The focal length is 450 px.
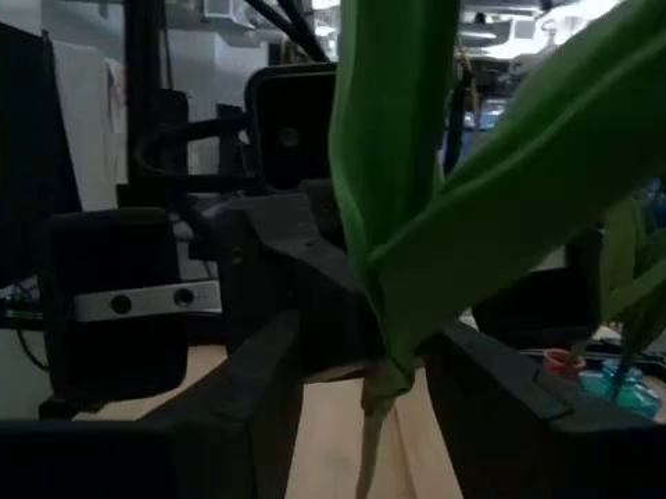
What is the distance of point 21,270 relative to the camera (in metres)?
0.666

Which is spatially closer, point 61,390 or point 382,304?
point 382,304

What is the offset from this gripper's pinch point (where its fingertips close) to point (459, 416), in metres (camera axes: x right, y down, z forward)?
(0.015, 0.012, -0.025)

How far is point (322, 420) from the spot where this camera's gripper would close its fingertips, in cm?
39.9

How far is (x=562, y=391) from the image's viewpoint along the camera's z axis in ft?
0.218

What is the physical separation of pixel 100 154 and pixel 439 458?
12.413 ft

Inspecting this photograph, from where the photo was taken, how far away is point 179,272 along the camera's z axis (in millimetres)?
162

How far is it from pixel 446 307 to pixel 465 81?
130.7 centimetres

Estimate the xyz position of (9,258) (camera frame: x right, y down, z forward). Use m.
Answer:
(-0.475, 0.013, 0.645)

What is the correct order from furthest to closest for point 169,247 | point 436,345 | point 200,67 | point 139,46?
point 200,67, point 139,46, point 169,247, point 436,345

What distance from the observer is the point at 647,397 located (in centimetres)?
42.3

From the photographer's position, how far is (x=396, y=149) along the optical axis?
2.65 inches

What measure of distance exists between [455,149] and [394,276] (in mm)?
1384

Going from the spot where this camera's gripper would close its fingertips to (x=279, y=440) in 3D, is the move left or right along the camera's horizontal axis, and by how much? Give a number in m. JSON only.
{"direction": "left", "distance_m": 0.018}

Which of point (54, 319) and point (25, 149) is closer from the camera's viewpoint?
point (54, 319)

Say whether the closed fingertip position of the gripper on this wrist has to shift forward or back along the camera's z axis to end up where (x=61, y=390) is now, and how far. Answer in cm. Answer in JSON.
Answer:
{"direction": "forward", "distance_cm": 3.7}

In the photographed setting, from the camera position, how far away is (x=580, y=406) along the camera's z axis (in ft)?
0.204

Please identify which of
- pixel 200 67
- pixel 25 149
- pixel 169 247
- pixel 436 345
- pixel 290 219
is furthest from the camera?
pixel 200 67

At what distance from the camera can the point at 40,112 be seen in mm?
3027

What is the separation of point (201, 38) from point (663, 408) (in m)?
5.215

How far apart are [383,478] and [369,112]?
15.73 inches

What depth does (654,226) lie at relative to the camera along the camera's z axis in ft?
1.025

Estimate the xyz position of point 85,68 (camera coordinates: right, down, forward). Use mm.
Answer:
(-1836, -1340, 3284)

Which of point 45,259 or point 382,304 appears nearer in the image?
point 382,304

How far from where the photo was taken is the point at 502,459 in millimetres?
69

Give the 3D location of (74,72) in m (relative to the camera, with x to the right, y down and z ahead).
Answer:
(-1.869, -1.276, 3.198)

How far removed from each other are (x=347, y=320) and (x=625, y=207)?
0.297 metres
